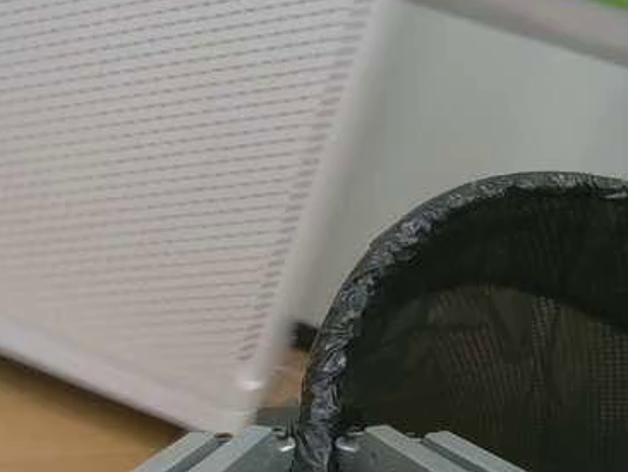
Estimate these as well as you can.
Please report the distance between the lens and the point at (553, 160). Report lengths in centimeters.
Roughly 111.1 centimeters
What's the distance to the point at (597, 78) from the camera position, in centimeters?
Roughly 107.4 centimeters
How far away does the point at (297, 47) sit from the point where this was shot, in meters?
Roughly 0.697 meters
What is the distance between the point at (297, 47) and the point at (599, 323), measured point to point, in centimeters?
Roughly 50.5 centimeters
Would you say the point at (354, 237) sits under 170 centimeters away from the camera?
Yep
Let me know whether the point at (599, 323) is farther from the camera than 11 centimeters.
Yep
